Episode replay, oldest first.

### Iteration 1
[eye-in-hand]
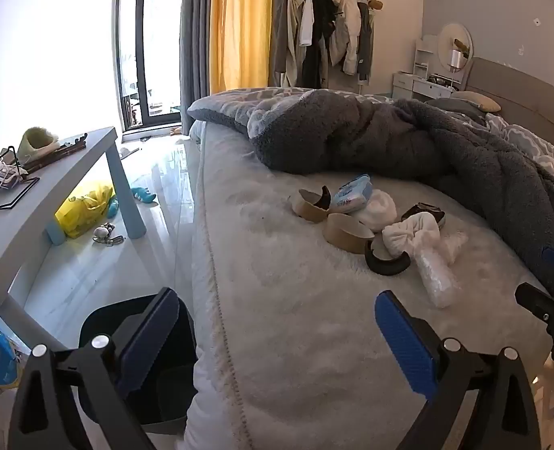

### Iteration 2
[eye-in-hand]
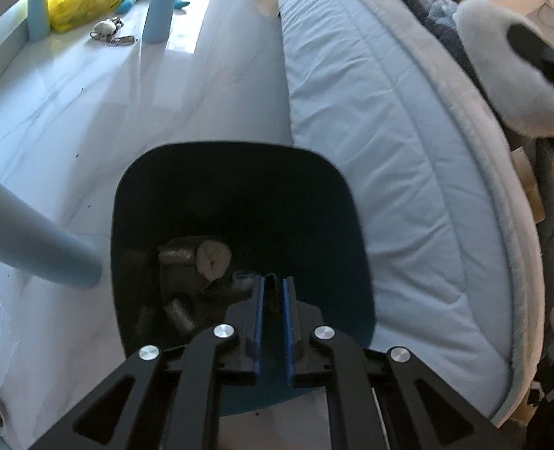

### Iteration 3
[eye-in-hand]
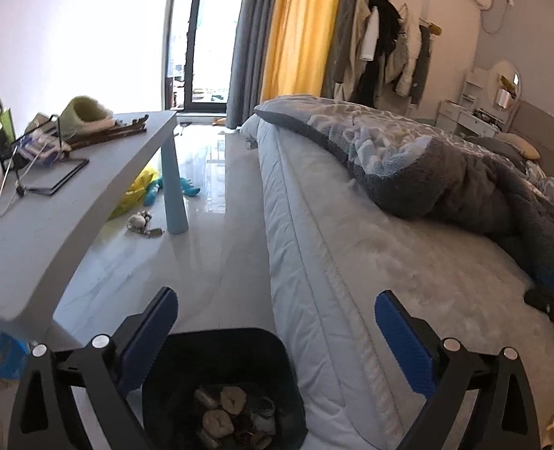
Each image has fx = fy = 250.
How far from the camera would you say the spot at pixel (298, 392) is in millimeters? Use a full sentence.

Relative to the camera, the spot at pixel (298, 392) sits at a depth of 284 mm.

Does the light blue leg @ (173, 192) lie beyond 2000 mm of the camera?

no

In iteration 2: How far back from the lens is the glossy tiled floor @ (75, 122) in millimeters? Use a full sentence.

Seen from the camera, the glossy tiled floor @ (75, 122) lies at a depth of 375 mm.

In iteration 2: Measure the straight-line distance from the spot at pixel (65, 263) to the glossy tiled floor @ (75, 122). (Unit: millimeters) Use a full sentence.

The real-world distance between the spot at pixel (65, 263) and the glossy tiled floor @ (75, 122) is approximately 369 mm.

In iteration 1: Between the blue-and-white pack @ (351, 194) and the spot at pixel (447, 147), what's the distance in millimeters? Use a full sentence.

The distance from the blue-and-white pack @ (351, 194) to the spot at pixel (447, 147) is 275 mm.

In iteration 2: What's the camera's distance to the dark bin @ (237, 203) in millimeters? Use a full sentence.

The dark bin @ (237, 203) sits 345 mm from the camera.

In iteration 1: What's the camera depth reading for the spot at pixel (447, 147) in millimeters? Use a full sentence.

The spot at pixel (447, 147) lies at roughly 382 mm from the camera.

